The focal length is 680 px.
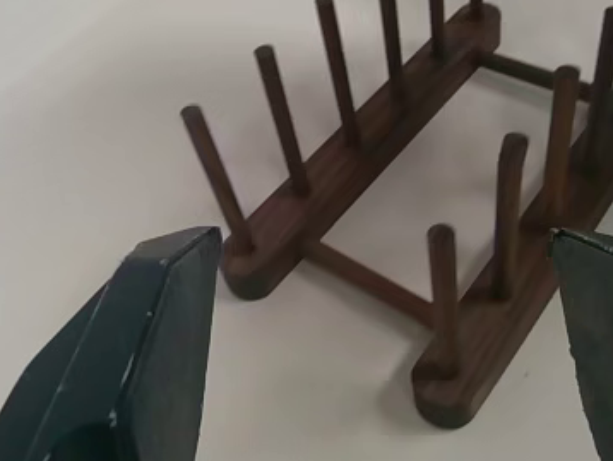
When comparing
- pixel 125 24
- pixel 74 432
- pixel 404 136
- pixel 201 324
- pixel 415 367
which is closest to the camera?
pixel 74 432

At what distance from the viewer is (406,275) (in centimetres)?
26.4

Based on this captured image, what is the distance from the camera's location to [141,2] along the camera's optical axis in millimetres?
434

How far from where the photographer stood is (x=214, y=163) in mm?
231

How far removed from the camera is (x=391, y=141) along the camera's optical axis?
0.30 m

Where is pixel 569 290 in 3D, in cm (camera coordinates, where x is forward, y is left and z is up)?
(10.1, -4.0, -0.9)

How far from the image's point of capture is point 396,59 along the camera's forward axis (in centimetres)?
30.0

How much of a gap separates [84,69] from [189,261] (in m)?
0.34

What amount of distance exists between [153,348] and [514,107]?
0.28 meters

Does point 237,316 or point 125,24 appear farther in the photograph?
point 125,24

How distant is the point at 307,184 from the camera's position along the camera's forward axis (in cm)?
27.4

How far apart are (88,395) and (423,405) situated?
0.17m

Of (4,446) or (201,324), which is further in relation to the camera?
(201,324)

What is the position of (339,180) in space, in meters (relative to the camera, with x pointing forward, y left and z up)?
(0.279, -0.014, 0.021)

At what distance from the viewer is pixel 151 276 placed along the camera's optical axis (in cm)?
7.7

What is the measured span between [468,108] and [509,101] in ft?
0.07

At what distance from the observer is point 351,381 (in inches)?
9.61

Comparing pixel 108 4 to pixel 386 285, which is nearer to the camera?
pixel 386 285

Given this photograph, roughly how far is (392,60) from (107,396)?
0.26 meters

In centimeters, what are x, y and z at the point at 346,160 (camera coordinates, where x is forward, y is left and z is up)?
(28.6, -1.7, 3.0)

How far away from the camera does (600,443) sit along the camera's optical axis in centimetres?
8.9

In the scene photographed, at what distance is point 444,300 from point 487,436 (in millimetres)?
55

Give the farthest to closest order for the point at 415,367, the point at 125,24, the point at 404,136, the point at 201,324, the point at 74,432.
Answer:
1. the point at 125,24
2. the point at 404,136
3. the point at 415,367
4. the point at 201,324
5. the point at 74,432
